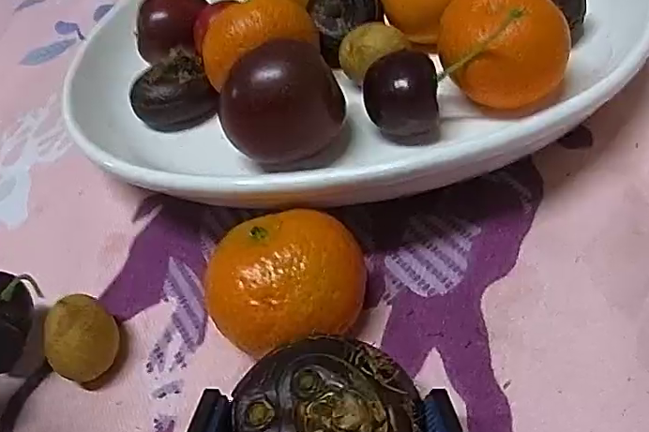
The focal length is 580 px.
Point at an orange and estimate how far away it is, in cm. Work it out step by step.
Position in the image: (284, 278)
Opposite edges: (206, 300), (364, 258)
Apparent size = √((364 - 206)² + (300 - 258)²) = 163 px
Actual size ≈ 4.3 cm
Depth = focal length × actual size / apparent size = 580 × 4.3 / 163 = 15.3 cm
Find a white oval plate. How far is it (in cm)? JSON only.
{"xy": [612, 21], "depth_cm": 19.4}
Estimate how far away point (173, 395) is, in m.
0.160
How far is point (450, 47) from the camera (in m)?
0.175
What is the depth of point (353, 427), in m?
0.109
